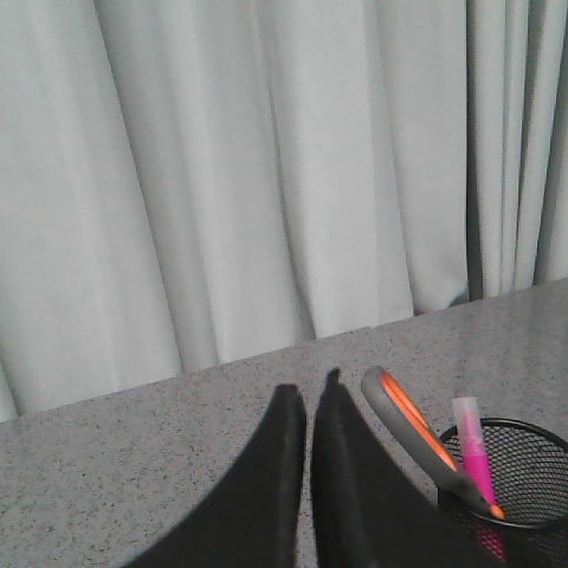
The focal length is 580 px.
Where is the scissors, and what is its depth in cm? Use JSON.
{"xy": [385, 393], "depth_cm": 28.7}
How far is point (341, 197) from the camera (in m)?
0.604
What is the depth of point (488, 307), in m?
0.715
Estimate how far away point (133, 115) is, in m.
0.521
